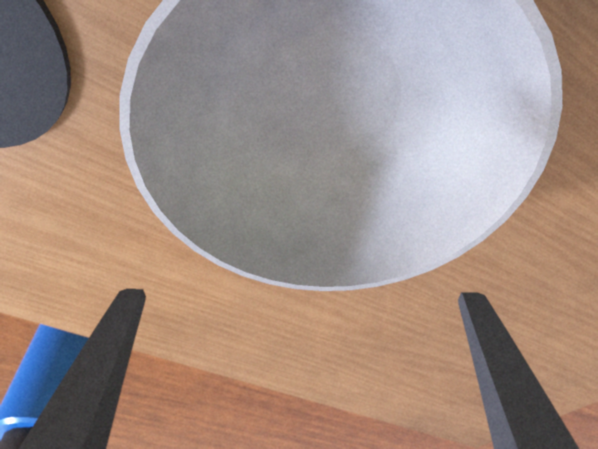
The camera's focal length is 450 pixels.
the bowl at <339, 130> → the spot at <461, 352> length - 21.4cm
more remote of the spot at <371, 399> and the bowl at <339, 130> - The spot at <371, 399>
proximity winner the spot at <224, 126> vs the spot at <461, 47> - The spot at <461, 47>
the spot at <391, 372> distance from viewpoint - 34.8cm
